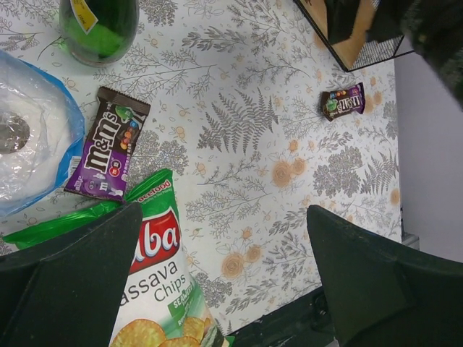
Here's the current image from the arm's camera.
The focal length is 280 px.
The vertical direction in the picture that takes the stray packet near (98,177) to the chips bag near (164,312) is down.
Direction to move the gripper sideways, away from the chips bag near (164,312): right.
Relative to the stray packet, the gripper is on the right.
